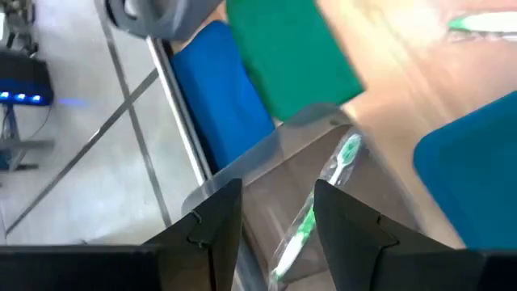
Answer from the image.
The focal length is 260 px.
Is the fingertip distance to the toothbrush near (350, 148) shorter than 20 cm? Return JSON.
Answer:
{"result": true}
